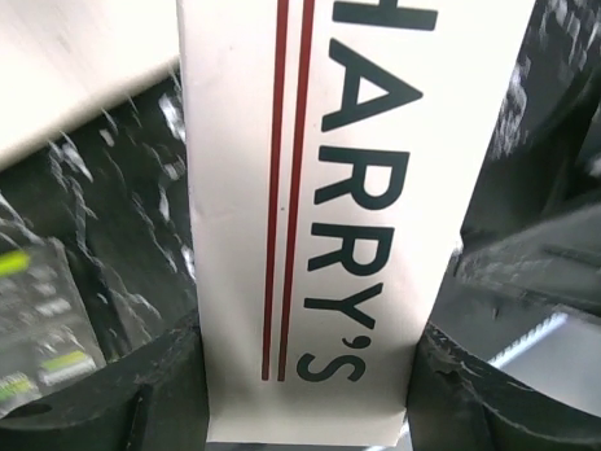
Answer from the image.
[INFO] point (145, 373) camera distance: 9 cm
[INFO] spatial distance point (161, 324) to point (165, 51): 22 cm
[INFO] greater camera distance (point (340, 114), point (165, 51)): Point (165, 51)
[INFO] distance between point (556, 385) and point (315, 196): 54 cm
